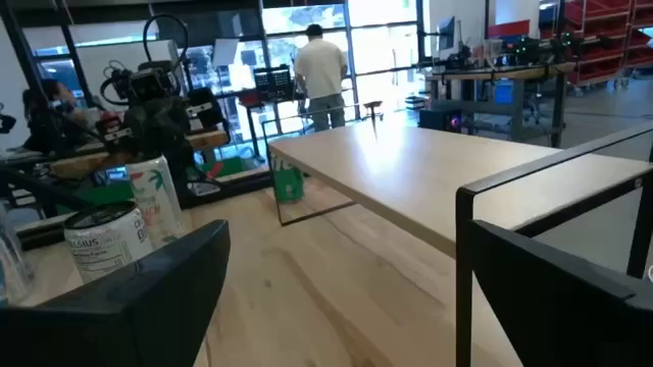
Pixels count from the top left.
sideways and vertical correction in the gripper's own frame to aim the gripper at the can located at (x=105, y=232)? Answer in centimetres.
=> 18.4 cm left, then 7.3 cm down
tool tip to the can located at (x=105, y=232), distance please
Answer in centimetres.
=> 23.9 cm
